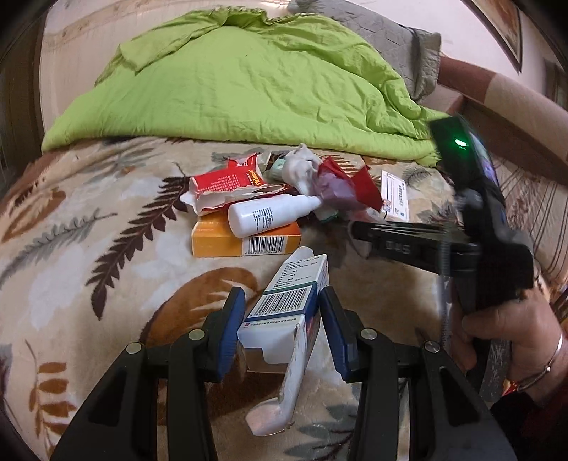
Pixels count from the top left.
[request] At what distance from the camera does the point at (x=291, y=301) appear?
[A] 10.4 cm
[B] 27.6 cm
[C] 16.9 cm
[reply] A
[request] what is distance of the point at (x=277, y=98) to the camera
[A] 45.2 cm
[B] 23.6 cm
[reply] A
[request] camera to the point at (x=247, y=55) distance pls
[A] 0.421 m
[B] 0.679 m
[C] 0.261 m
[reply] A
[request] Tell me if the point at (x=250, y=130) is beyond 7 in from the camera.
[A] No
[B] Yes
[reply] B
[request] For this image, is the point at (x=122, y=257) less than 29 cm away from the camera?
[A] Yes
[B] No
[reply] A
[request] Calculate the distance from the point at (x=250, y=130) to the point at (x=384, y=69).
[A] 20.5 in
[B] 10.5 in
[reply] A
